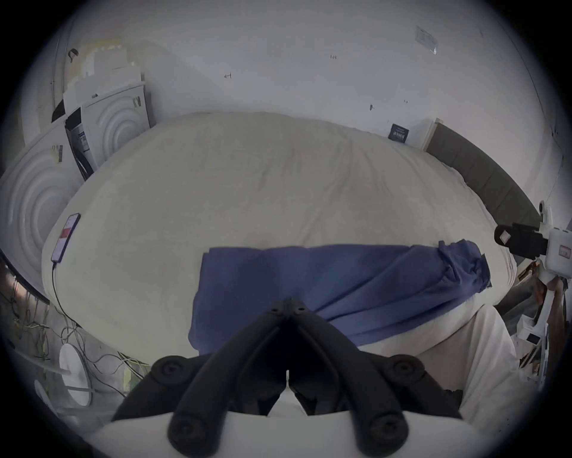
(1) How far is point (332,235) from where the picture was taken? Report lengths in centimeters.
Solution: approx. 28.9 centimetres
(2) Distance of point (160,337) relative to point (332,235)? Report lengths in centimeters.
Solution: approx. 31.0 centimetres
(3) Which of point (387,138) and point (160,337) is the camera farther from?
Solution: point (387,138)
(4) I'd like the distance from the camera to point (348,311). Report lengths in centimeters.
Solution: approx. 20.2 centimetres
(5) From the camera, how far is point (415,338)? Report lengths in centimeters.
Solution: approx. 18.2 centimetres
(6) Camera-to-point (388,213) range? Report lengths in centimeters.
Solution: approx. 35.3 centimetres
